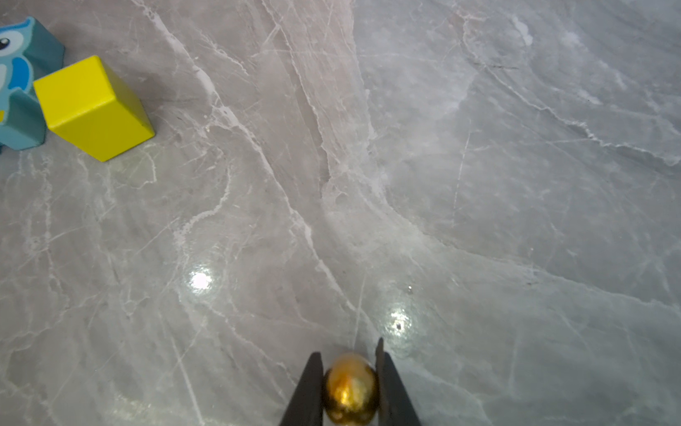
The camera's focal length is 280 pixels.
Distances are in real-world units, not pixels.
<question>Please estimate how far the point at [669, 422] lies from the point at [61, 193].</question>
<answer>294 millimeters</answer>
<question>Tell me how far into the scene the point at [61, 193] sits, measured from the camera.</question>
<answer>149 millimeters</answer>
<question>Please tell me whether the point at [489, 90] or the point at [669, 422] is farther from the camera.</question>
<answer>the point at [489, 90]</answer>
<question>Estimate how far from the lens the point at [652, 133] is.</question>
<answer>151 millimeters</answer>
